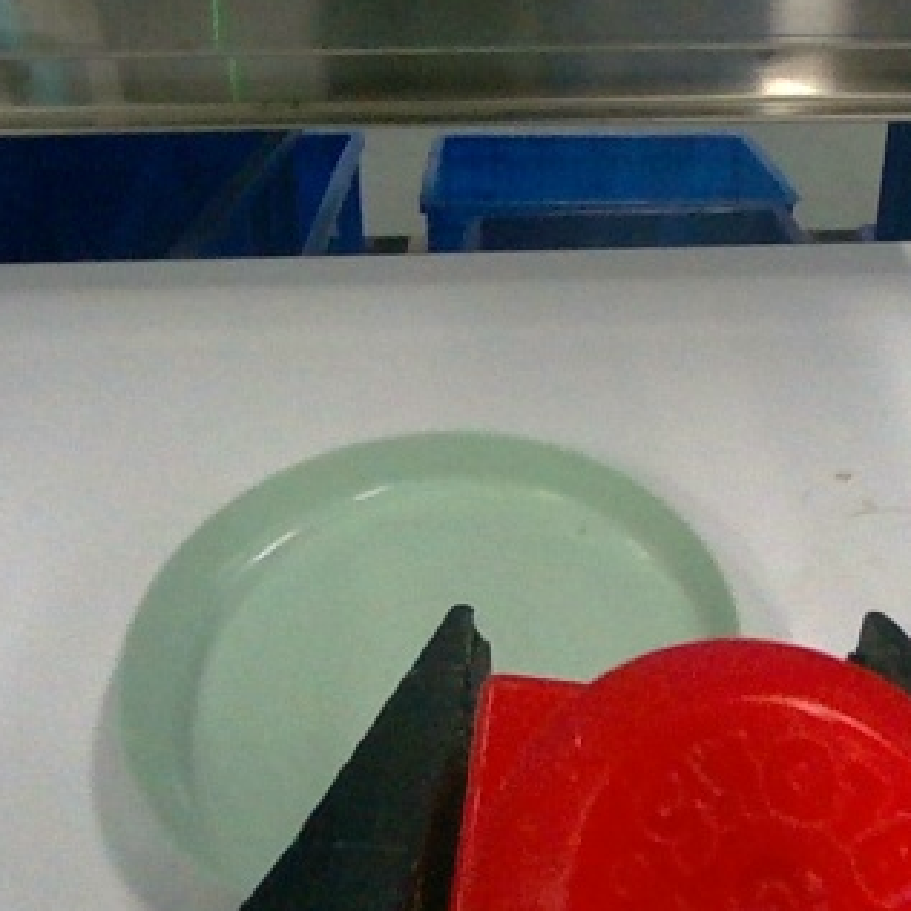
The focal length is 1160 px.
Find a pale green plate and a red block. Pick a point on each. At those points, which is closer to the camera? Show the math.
Pale green plate: pixel (409, 587), depth ≈ 37.3 cm
Red block: pixel (745, 866), depth ≈ 6.3 cm
Depths: 6.3 < 37.3
Answer: red block
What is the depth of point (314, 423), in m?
0.45
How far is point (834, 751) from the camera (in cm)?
6.6
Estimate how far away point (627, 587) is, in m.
0.38
